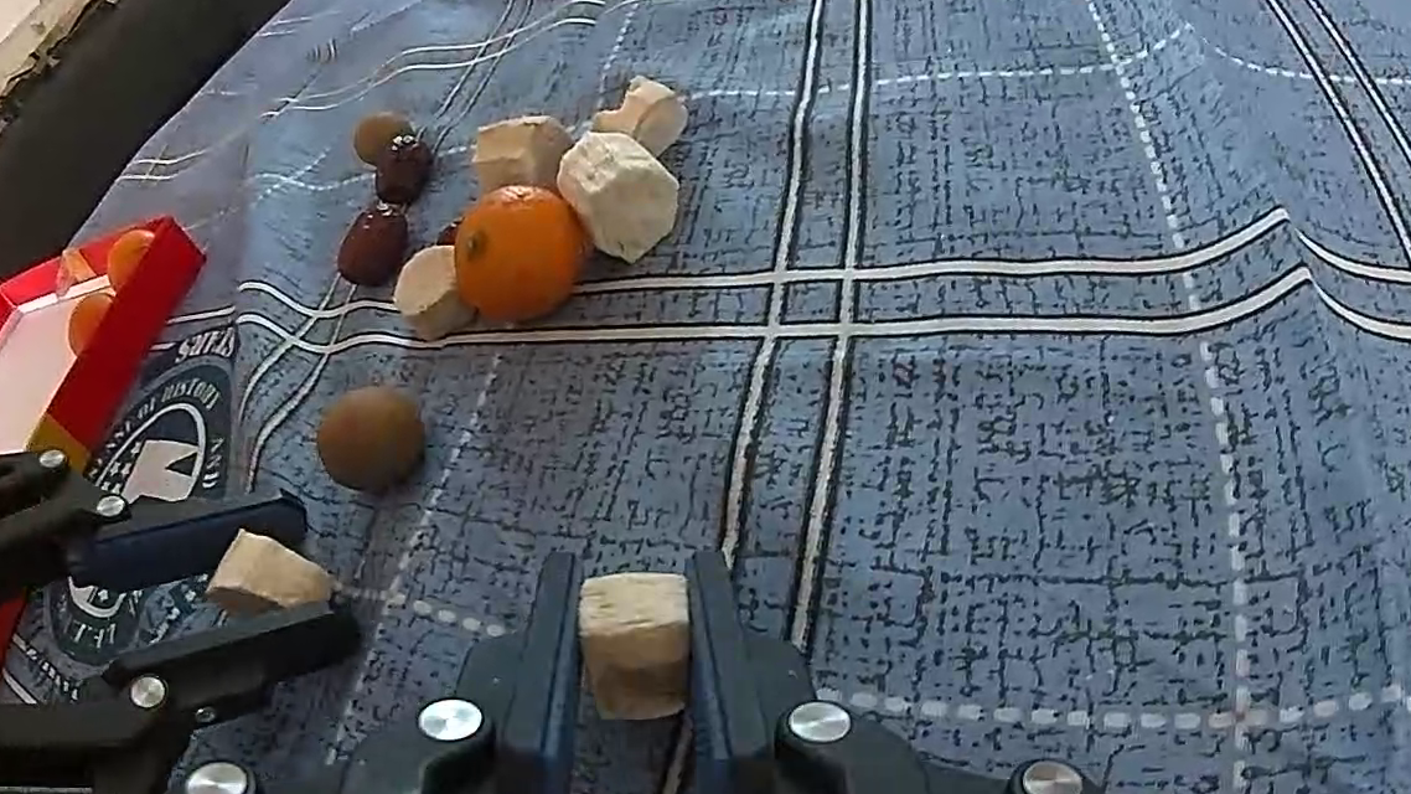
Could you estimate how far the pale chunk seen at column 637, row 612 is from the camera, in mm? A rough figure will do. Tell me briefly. The depth is 106 mm.
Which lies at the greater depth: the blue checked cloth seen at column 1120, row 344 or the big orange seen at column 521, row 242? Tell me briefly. The big orange is further away.
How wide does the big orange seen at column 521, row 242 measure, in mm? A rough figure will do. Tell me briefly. Looks like 31 mm.
